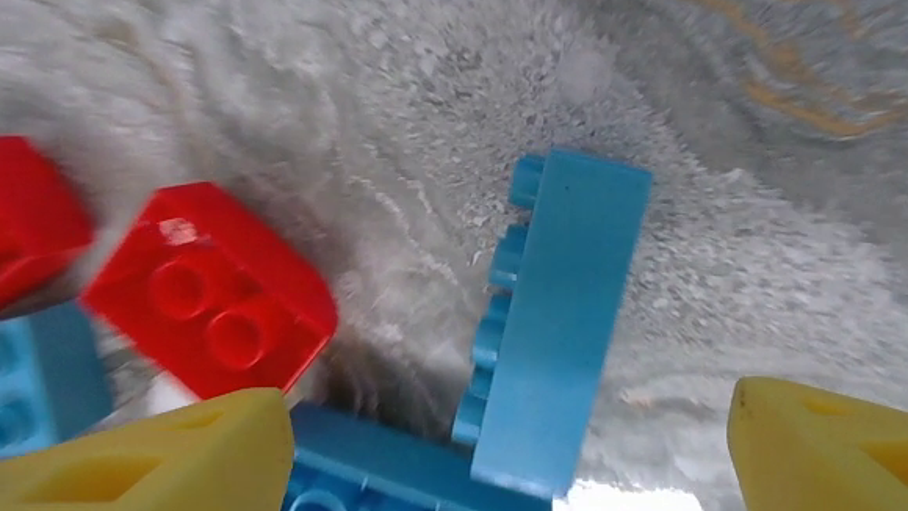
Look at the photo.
Say the red brick @ 212,290 is blown rightward. Does it drift toward the edge or the middle of the image?
the middle
If the hand sits mid-frame, which side of it, left or right, has less room to spare because of the red brick @ 212,290?
left
